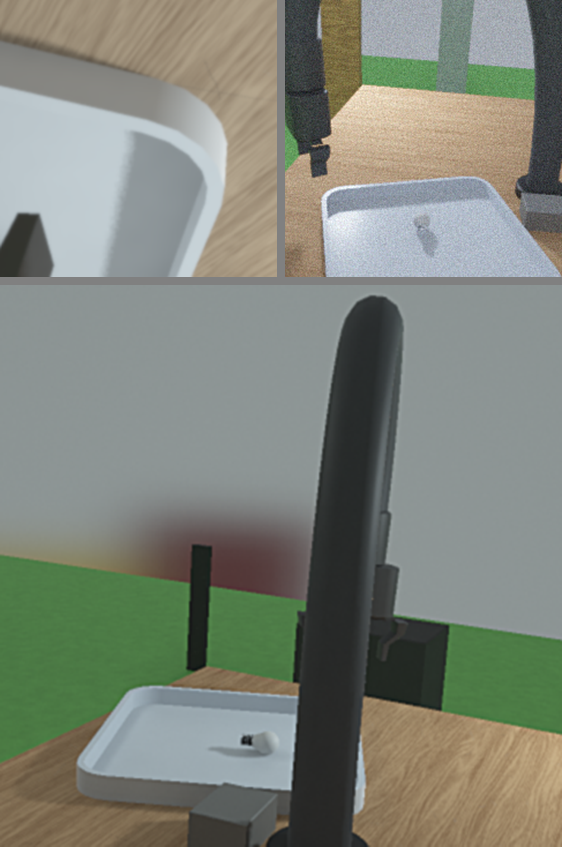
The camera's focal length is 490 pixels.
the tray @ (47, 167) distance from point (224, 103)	92 millimetres
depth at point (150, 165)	228 millimetres
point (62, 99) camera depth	180 millimetres
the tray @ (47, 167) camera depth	241 millimetres
